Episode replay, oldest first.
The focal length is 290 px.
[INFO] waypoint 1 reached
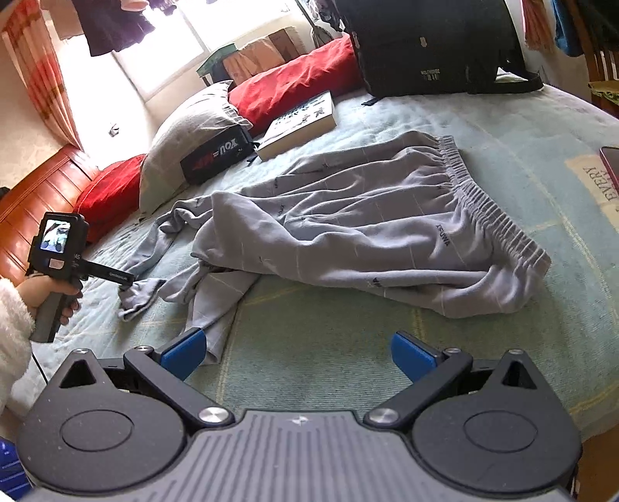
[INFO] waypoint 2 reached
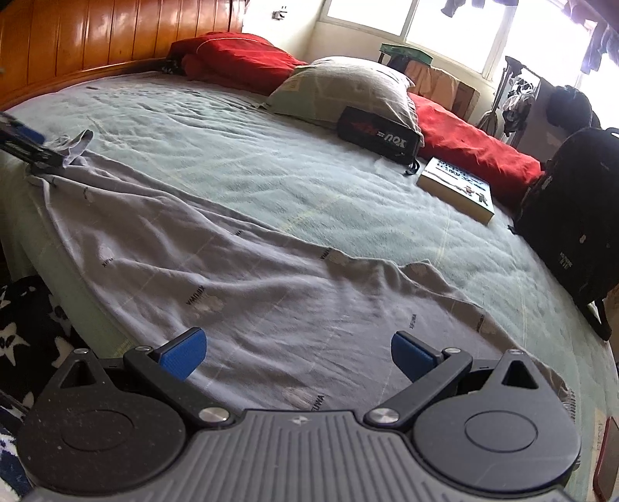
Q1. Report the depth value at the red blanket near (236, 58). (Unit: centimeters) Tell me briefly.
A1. Maybe 81.9cm.

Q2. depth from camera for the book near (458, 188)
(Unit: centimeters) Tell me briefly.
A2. Looks like 55.4cm.

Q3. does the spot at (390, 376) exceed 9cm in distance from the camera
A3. yes

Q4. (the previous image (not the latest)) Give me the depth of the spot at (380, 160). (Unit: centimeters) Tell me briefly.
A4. Somewhere near 31.9cm.

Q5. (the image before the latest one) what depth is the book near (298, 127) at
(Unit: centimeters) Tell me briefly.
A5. Approximately 56.1cm.

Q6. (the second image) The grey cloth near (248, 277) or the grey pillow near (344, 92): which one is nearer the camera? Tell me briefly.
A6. The grey cloth, it seems.

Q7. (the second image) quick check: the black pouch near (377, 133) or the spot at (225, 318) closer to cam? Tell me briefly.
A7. It looks like the spot at (225, 318) is nearer.

